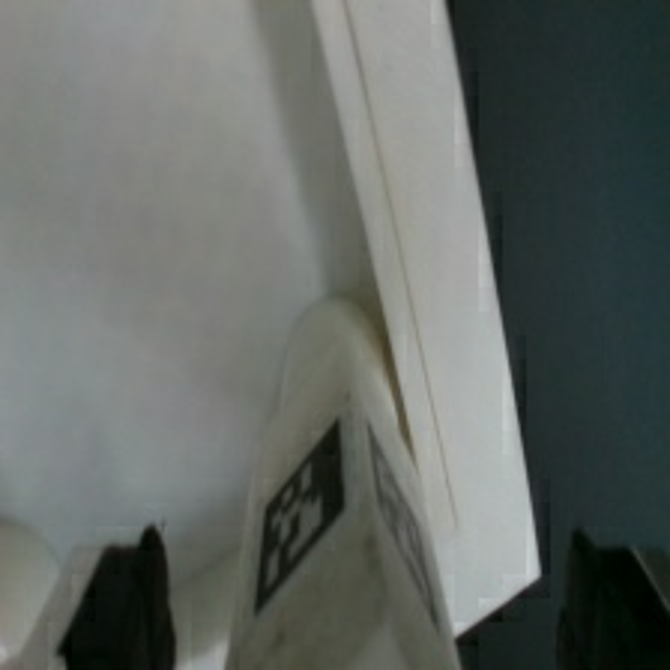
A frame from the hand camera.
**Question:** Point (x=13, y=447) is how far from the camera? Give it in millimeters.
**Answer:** 151

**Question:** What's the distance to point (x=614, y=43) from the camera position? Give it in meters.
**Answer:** 0.140

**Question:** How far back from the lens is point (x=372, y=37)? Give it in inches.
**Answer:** 4.3

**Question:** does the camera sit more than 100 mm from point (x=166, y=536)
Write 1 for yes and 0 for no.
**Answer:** 1

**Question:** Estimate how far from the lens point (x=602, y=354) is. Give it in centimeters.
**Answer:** 15.8

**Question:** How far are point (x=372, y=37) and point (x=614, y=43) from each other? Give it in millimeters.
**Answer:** 80

